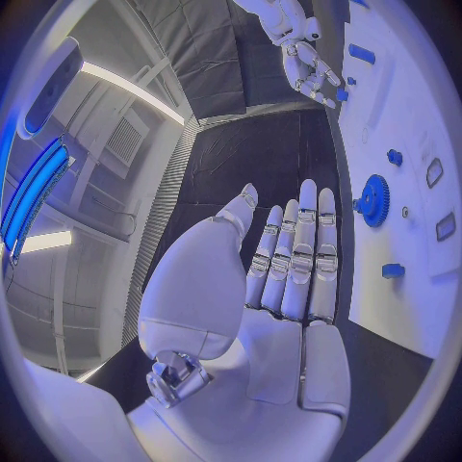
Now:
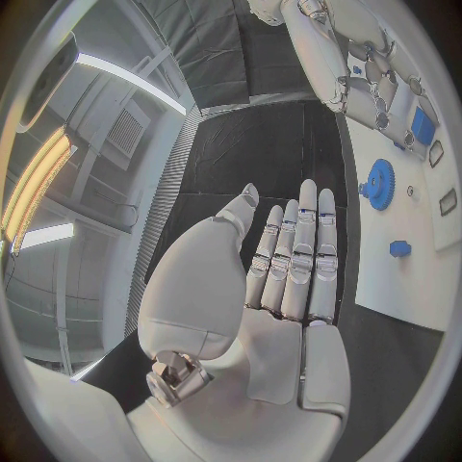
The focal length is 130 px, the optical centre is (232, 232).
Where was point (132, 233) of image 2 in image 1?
[130, 242]
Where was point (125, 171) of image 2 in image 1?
[124, 180]
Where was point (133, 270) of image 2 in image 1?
[130, 280]
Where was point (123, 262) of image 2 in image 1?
[121, 270]
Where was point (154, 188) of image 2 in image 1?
[152, 197]
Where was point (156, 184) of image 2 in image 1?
[154, 193]
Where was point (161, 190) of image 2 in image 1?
[159, 199]
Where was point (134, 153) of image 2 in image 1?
[132, 162]
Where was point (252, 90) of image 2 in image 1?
[249, 101]
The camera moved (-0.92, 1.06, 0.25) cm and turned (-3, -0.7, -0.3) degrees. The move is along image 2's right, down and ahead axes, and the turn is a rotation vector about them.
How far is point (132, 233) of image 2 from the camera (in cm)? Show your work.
Same point in image 1: (130, 242)
Lens distortion: too large to triangulate
Depth ≈ 149.6 cm
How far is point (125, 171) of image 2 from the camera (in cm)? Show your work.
Same point in image 1: (124, 180)
Lens distortion: too large to triangulate
Depth ≈ 158.1 cm
